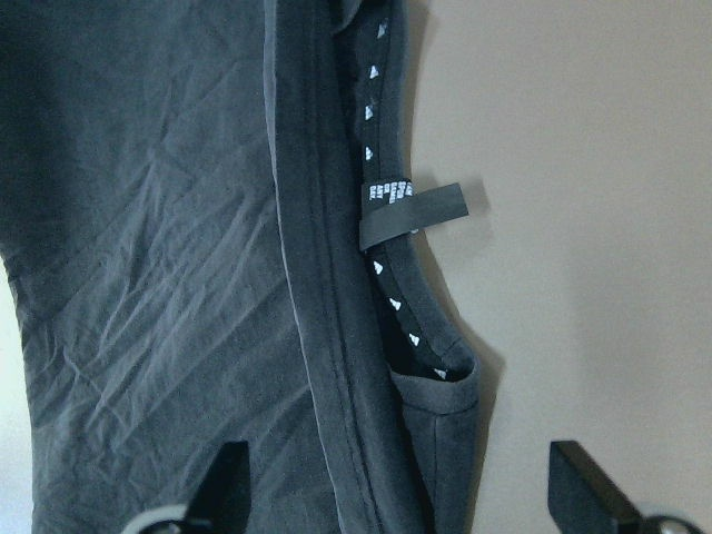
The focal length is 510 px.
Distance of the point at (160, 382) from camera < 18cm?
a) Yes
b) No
b

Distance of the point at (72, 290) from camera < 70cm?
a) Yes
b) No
a

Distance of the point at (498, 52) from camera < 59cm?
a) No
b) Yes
b

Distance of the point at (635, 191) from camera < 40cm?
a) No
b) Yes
b

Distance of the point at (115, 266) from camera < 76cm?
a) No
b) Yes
b

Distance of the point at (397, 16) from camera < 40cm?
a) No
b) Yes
b

